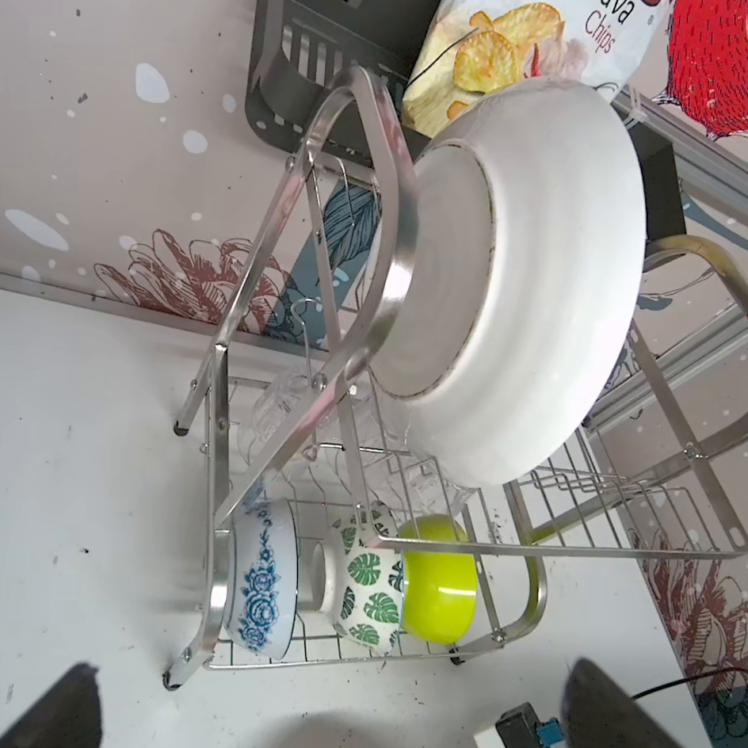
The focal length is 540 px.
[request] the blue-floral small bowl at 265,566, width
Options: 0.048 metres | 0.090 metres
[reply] 0.048 metres
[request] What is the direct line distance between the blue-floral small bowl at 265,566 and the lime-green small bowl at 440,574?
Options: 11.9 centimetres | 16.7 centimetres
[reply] 16.7 centimetres
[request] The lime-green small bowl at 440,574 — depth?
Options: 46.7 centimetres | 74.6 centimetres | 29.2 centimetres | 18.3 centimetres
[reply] 46.7 centimetres
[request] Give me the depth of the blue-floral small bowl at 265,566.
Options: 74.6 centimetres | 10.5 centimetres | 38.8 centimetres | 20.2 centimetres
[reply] 38.8 centimetres
